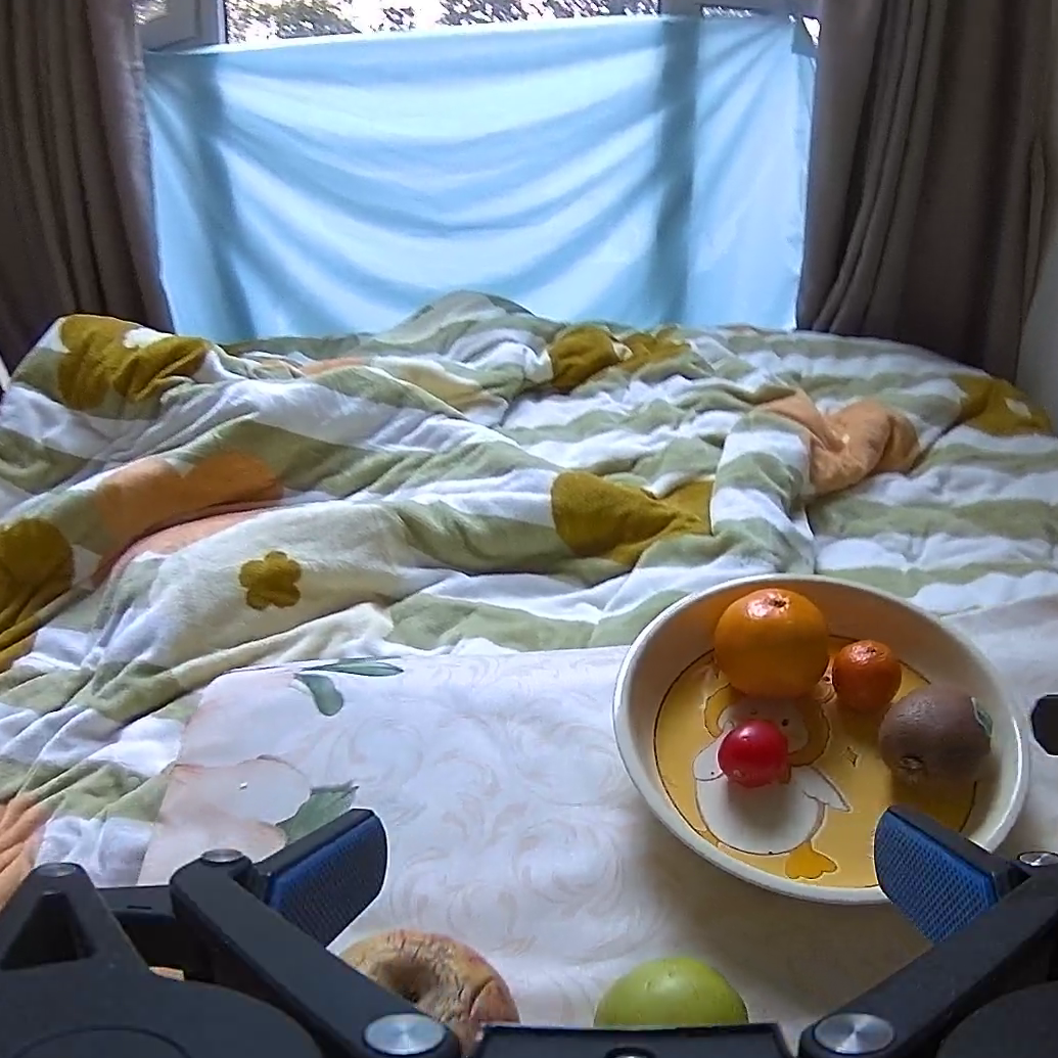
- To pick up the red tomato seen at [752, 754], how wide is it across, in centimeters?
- 3.2 centimeters
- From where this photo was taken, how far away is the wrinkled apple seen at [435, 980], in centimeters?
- 22.1 centimeters
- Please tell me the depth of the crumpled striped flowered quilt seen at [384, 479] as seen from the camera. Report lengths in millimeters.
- 834 millimeters
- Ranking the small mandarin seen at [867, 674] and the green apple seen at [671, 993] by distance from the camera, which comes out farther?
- the small mandarin
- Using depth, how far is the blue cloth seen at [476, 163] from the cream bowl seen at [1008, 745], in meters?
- 1.370 meters
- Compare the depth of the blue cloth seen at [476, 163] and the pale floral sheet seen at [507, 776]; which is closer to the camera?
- the pale floral sheet
